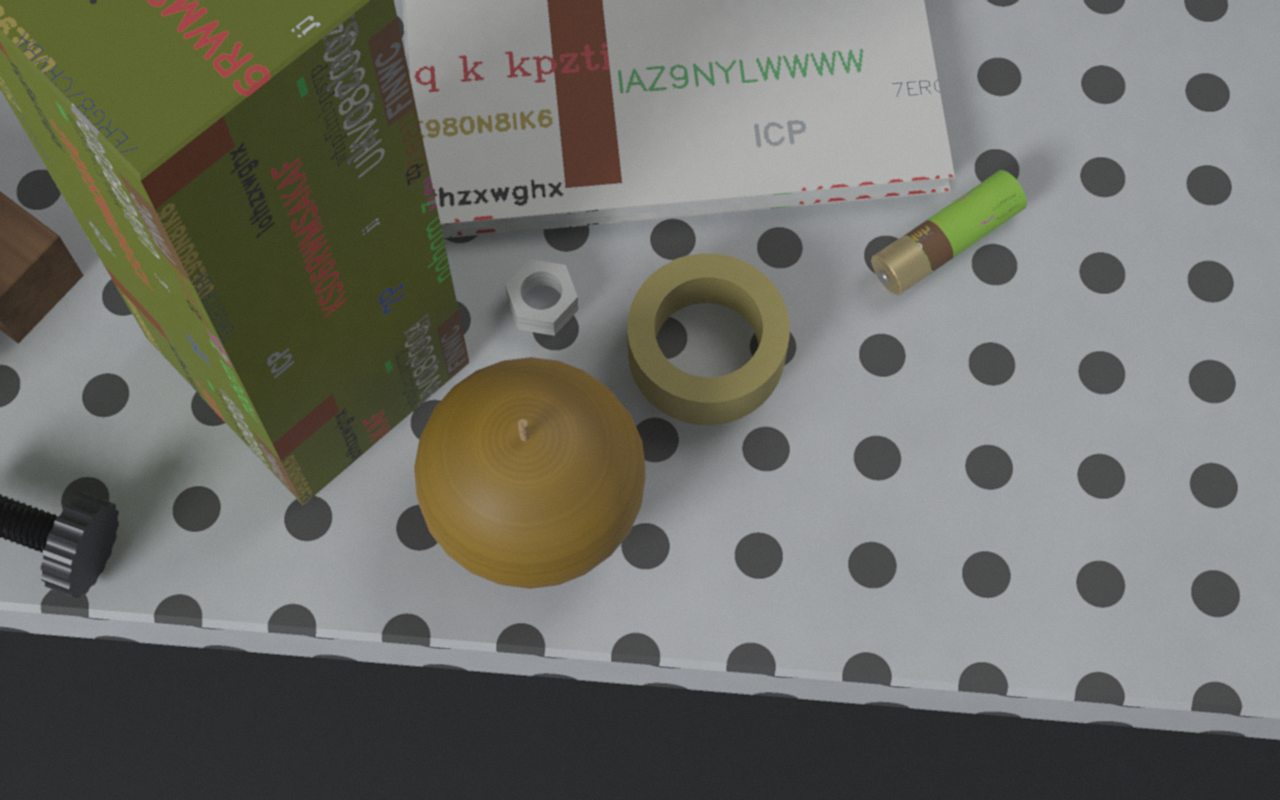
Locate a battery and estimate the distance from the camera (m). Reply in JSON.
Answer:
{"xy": [949, 232], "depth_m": 0.611}

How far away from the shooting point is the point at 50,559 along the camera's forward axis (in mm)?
563

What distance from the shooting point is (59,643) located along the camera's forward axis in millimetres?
1381

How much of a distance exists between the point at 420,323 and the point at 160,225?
14.4cm

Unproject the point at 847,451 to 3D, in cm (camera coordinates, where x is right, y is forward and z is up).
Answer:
(6.2, 60.1, -1.5)

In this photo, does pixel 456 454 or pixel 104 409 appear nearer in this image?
pixel 456 454

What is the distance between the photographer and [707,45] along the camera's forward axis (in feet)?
2.096

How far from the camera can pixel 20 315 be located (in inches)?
23.77

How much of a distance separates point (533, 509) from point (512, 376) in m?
0.039

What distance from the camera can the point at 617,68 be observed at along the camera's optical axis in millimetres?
636

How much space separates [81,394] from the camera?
0.608 m

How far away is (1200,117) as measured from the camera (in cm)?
64.1

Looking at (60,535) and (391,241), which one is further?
(60,535)

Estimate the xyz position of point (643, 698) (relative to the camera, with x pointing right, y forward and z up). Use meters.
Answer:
(0.002, 1.368, -0.202)

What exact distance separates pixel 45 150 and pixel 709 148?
21.6cm

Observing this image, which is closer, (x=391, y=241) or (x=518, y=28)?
(x=391, y=241)

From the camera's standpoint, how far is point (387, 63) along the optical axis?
1.443 ft
